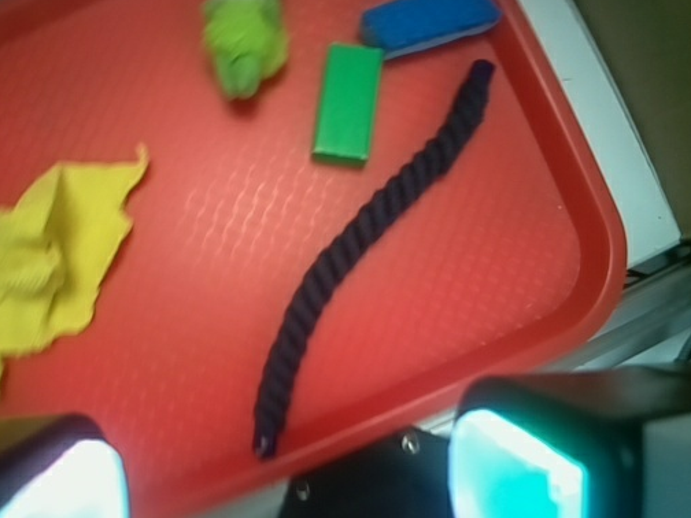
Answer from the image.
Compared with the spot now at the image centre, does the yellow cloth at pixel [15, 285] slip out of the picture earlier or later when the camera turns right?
Earlier
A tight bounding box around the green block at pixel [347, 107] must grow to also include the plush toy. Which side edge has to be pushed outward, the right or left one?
Left
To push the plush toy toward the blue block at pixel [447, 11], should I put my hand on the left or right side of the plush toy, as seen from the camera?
Left
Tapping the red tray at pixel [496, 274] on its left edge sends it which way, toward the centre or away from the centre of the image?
Away from the centre
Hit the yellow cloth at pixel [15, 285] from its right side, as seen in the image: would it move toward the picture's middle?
No
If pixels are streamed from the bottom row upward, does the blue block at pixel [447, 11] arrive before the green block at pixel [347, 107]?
No
